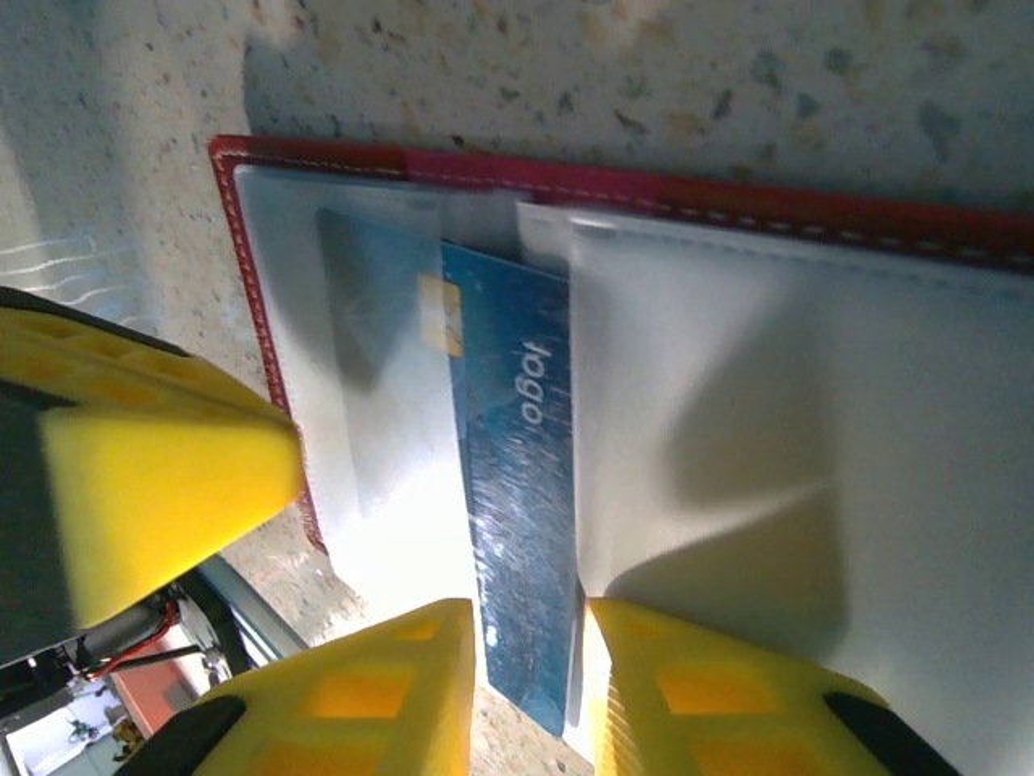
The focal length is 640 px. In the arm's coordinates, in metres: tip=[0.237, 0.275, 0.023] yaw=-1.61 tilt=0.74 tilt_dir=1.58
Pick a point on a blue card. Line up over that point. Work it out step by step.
Blue card: pixel (517, 501)
Spot straight below the gripper: (557, 604)
Offset right in the image ≈ -0.008 m
Offset up in the image ≈ 0.016 m
Image right, in the arm's axes = (cos(yaw), sin(yaw)) = (cos(-1.61), sin(-1.61)) = (-0.039, -0.999)
Image up, in the arm's axes = (-sin(yaw), cos(yaw)) = (0.999, -0.039)
Move = offset right × image right + offset up × image up = -0.008 × (-0.039, -0.999) + 0.016 × (0.999, -0.039) = (0.016, 0.007) m
New position = tip + move = (0.237, 0.275) + (0.016, 0.007) = (0.253, 0.282) m
Distance to move = √(0.016² + 0.007²) = 0.017 m
Lined up already (within 0.02 m)? 0.017 < 0.02, so yes
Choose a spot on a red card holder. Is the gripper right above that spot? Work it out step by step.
Red card holder: pixel (679, 194)
Spot straight below the gripper: (557, 604)
Offset right in the image ≈ 0.011 m
Offset up in the image ≈ 0.061 m
Image right, in the arm's axes = (cos(yaw), sin(yaw)) = (cos(-1.61), sin(-1.61)) = (-0.039, -0.999)
Image up, in the arm's axes = (-sin(yaw), cos(yaw)) = (0.999, -0.039)
Move = offset right × image right + offset up × image up = 0.011 × (-0.039, -0.999) + 0.061 × (0.999, -0.039) = (0.061, -0.013) m
New position = tip + move = (0.237, 0.275) + (0.061, -0.013) = (0.298, 0.262) m
Distance to move = √(0.061² + (-0.013)²) = 0.062 m
Lined up (within 0.02 m)? 0.062 ≥ 0.02, so no
